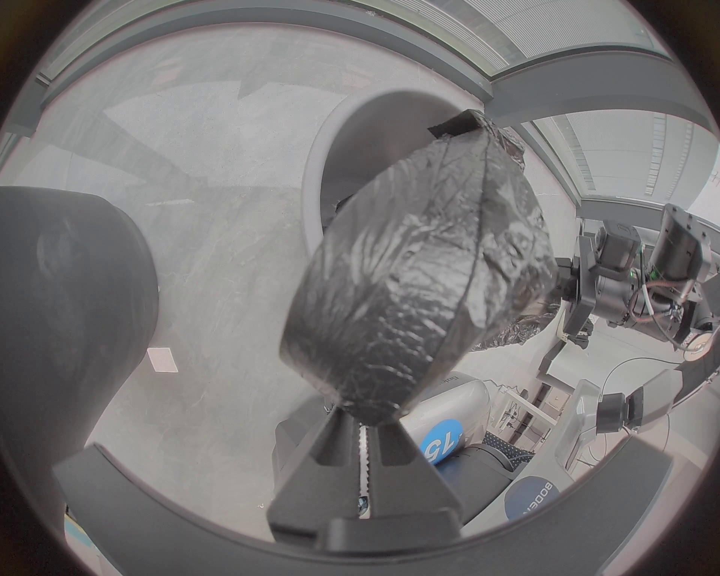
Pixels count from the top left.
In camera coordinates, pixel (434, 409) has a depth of 241 mm.
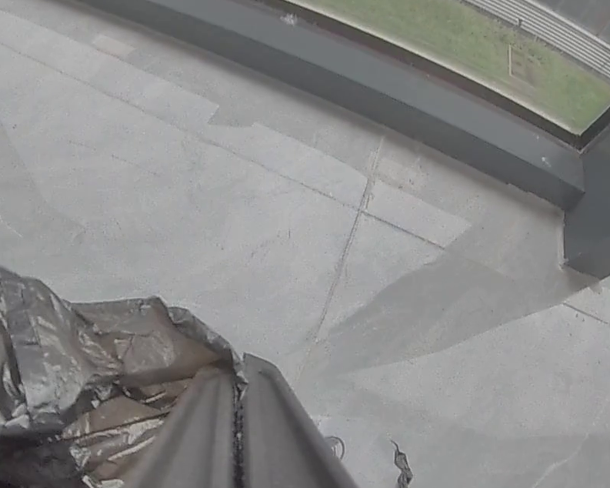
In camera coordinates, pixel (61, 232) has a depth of 338 mm.
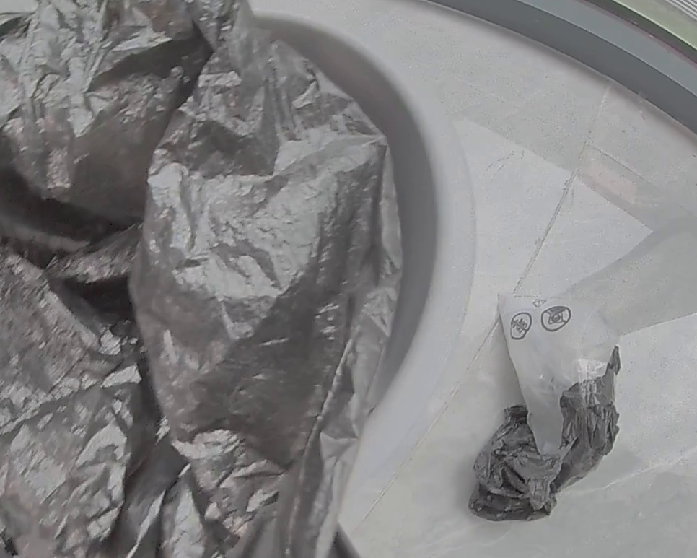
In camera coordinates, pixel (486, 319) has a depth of 339 mm.
